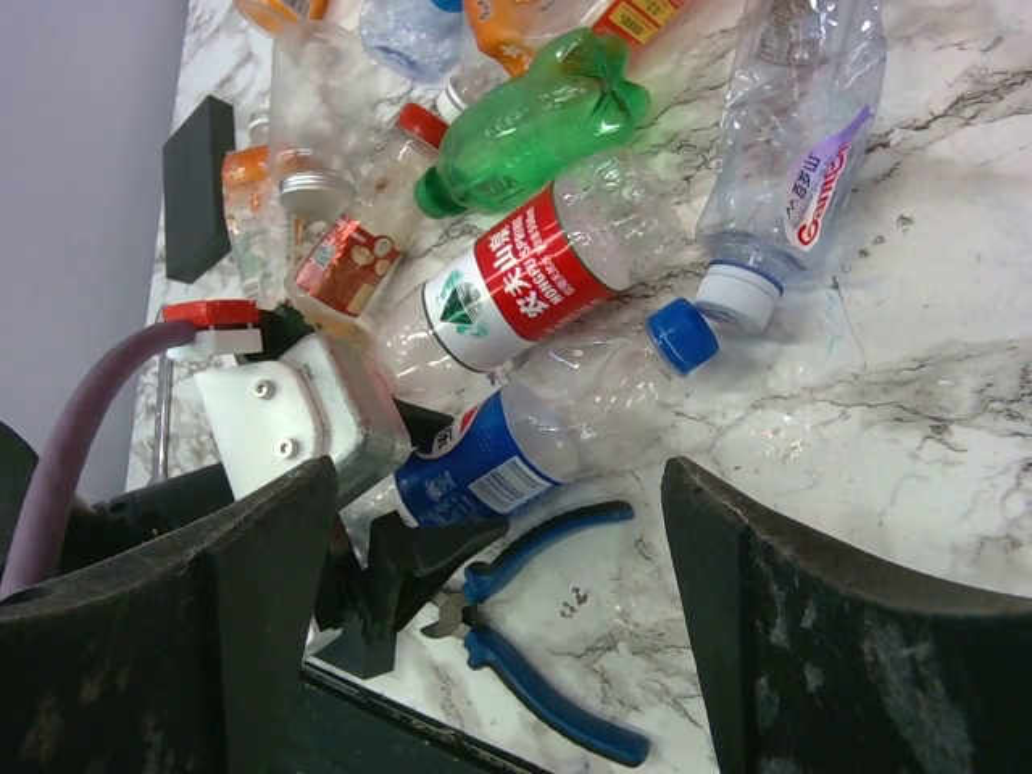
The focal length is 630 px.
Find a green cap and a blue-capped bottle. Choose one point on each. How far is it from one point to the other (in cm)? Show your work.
Green cap: pixel (431, 194), depth: about 39.6 cm
Blue-capped bottle: pixel (578, 411), depth: about 34.4 cm
Difference across the image: about 16.0 cm
Depth difference = 39.6 - 34.4 = 5.2 cm
Total distance = sqrt(difference across the image^2 + depth difference^2) = sqrt(16.0^2 + 5.2^2) = 16.8 cm
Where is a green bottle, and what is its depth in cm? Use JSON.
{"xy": [571, 108], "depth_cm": 29.6}
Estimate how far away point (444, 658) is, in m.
0.381
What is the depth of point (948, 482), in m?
0.239
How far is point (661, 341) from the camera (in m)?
0.267
